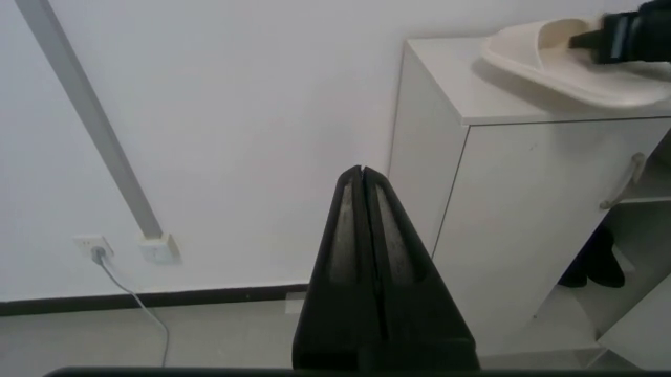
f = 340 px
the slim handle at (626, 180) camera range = 0.391 meters
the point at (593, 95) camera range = 0.274 meters
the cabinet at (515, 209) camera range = 0.401 meters
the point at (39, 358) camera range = 0.783 meters
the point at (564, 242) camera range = 0.453 meters
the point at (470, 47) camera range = 0.458 meters
